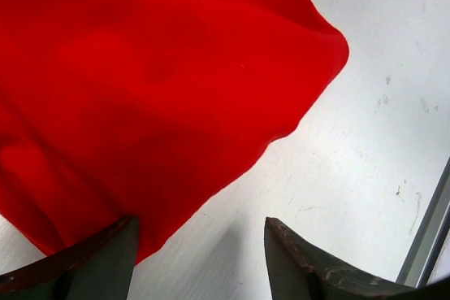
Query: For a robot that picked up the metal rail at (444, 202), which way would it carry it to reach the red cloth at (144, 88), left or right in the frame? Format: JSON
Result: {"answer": "left"}
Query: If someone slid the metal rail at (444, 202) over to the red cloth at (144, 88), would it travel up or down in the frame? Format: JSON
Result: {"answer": "up"}
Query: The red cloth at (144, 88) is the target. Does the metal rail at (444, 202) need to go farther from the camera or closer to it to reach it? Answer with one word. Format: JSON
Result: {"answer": "closer"}
